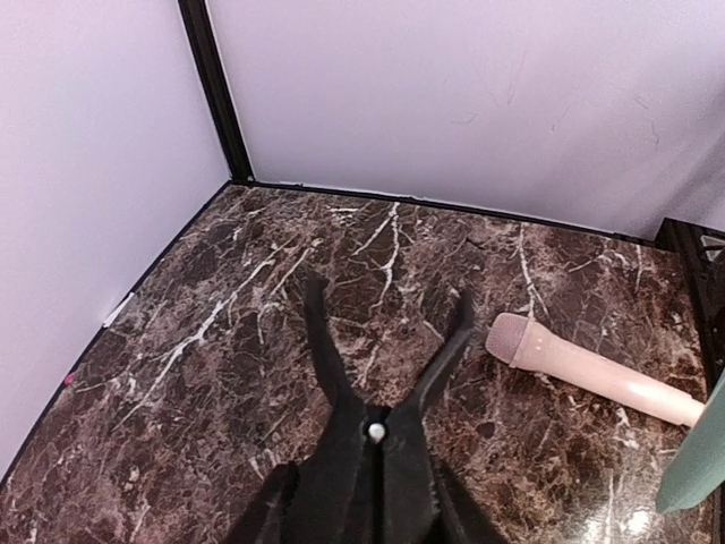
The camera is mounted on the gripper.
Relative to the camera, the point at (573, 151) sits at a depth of 448 mm.
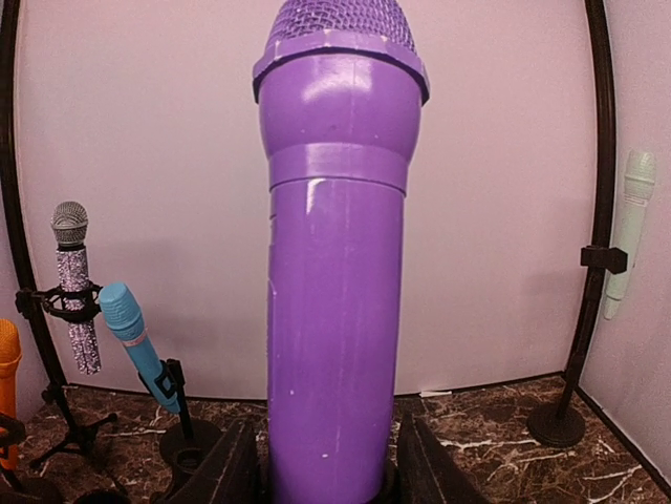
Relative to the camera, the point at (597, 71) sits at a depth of 494 mm.
